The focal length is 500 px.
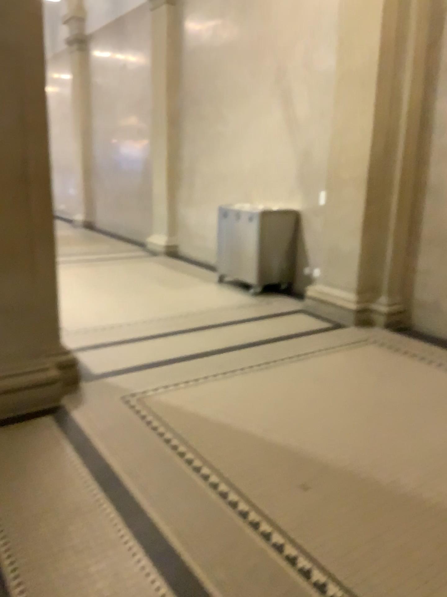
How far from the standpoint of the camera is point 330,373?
3715 mm

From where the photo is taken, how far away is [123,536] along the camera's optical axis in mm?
2043

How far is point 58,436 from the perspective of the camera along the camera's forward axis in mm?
2795

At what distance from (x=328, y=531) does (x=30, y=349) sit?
206cm

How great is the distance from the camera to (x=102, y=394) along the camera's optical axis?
331cm

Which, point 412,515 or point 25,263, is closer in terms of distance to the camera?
point 412,515

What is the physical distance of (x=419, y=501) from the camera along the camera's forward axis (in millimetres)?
2275

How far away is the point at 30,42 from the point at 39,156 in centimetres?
65

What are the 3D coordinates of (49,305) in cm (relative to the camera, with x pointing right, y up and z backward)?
(-110, -9, -319)

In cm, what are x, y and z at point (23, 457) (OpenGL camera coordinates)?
(-103, -85, -260)

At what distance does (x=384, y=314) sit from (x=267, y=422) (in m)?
2.26

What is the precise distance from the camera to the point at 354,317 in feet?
16.0

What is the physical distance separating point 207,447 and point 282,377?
3.55 feet

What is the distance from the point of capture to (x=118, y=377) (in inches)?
141

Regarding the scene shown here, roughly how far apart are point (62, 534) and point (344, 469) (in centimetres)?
135

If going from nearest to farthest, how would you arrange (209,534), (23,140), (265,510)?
(209,534), (265,510), (23,140)

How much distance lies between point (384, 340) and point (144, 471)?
105 inches

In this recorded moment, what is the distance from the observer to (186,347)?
165 inches

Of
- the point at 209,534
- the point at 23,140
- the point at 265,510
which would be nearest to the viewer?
the point at 209,534

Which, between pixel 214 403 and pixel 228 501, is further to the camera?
pixel 214 403

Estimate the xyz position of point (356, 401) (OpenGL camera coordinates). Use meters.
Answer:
(0.86, -0.70, -3.26)

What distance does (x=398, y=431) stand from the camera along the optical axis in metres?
2.88
